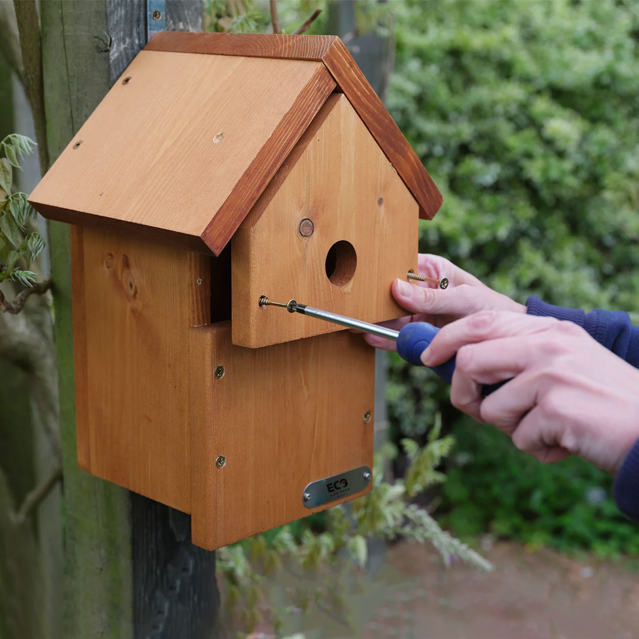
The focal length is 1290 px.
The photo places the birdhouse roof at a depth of 74.1 cm.
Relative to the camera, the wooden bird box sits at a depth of 75.3 cm.
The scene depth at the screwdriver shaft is 71.2 cm.
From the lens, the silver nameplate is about 84.2 cm away.
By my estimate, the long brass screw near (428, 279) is 81.8 cm from the camera.
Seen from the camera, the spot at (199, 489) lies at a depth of 76.0 cm.
